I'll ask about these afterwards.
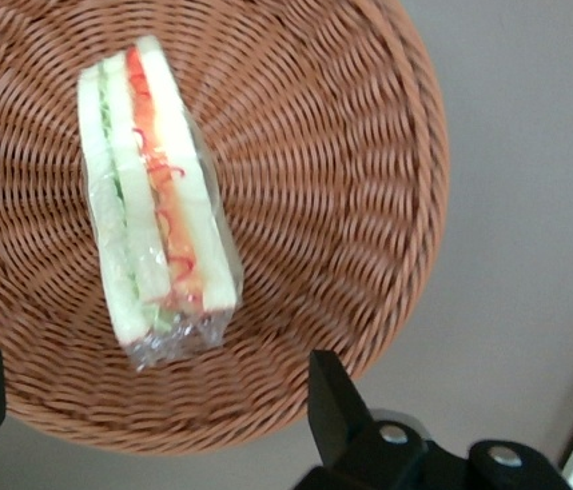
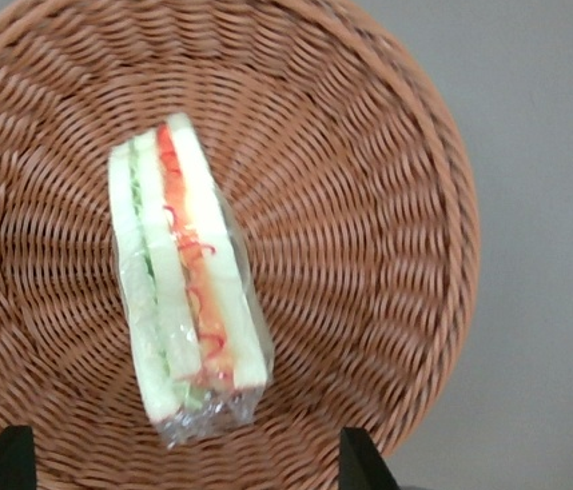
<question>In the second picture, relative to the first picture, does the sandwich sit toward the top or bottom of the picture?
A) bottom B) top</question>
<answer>A) bottom</answer>
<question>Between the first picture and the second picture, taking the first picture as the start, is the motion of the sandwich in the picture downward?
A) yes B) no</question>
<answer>A) yes</answer>
